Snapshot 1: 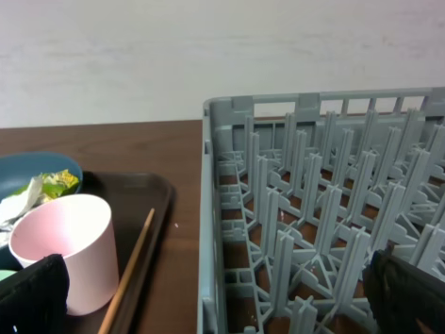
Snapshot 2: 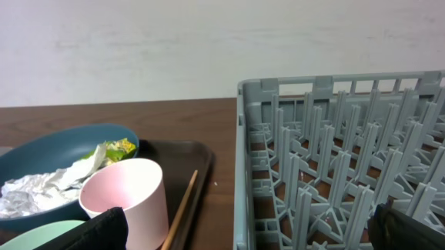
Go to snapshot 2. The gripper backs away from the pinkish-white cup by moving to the right.
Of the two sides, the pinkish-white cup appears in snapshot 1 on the left.
